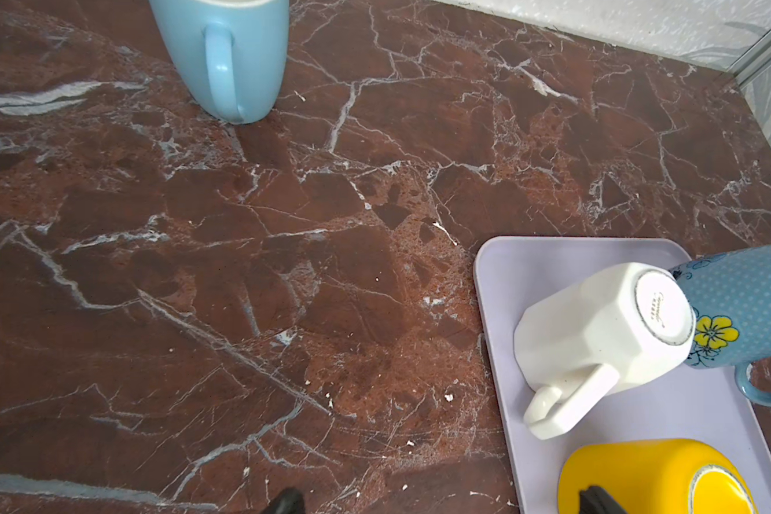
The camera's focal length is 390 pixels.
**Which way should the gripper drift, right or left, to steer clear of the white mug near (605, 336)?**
Left

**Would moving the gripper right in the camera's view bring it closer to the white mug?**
Yes

